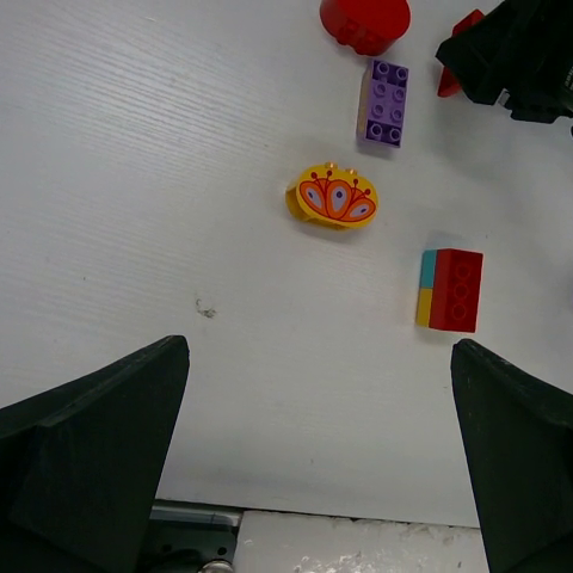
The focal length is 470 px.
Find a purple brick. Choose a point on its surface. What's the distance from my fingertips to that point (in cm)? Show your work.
Where the fingertips would meet: at (315, 346), depth ≈ 14.9 cm
Purple brick: at (383, 84), depth ≈ 34.9 cm
Forward = object depth − fingertip depth = 34.9 − 14.9 = 20.0 cm
Right of the fingertips ≈ 4.4 cm
Down from the fingertips ≈ -17.4 cm
Distance = √(forward² + right² + down²) = √(20.0² + 4.4² + (-17.4)²) = 26.9 cm
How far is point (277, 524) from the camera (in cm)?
36.1
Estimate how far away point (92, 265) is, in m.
0.308
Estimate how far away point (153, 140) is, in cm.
31.7
